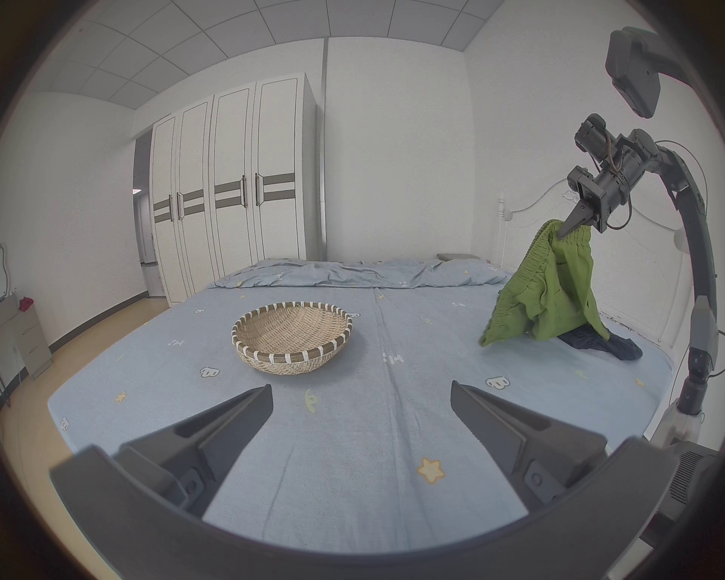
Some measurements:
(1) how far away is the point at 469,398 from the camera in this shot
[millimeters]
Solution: 71
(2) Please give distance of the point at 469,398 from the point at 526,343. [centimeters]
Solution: 55.7
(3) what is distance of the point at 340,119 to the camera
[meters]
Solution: 1.499
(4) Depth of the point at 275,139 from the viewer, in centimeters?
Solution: 111.3
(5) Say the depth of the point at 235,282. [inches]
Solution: 36.4
